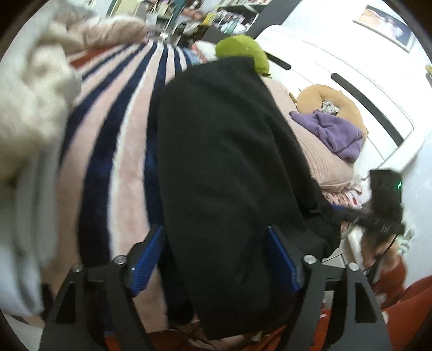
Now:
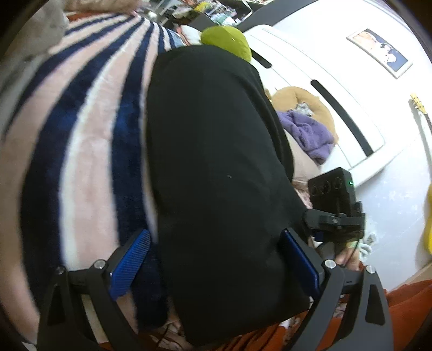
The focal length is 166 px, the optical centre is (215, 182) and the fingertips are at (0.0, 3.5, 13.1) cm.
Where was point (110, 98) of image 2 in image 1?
[137, 139]
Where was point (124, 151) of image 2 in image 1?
[154, 188]
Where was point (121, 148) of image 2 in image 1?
[152, 186]
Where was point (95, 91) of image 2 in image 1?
[123, 136]
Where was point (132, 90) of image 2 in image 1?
[153, 127]
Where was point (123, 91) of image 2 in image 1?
[147, 130]
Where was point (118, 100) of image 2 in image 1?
[145, 140]
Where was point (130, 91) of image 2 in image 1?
[153, 128]
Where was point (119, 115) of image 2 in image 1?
[147, 155]
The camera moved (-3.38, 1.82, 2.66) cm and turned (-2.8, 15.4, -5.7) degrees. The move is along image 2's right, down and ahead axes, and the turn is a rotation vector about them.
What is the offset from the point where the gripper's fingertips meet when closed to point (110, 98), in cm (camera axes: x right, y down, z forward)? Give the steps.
Same point in image 1: (137, 139)
Lens distortion: too large to triangulate
Depth ≈ 16.0 cm
Right of the camera ≈ -13.4 cm
Down from the camera ≈ -10.8 cm
Offset = (right, down, depth) − fingertips = (-13.4, -10.8, 16.0) − (0.0, 3.5, 13.1) = (-13.4, -14.3, 2.9) cm
Would the fingertips close on that exact spot? no
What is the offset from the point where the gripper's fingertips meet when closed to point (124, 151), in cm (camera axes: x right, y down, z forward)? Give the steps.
Same point in image 1: (154, 188)
Lens distortion: too large to triangulate
Depth ≈ 14.2 cm
Right of the camera ≈ -8.8 cm
Down from the camera ≈ -3.0 cm
Offset = (right, down, depth) − fingertips = (-8.8, -3.0, 14.2) − (0.0, 3.5, 13.1) = (-8.8, -6.5, 1.1) cm
Would the fingertips close on that exact spot? no
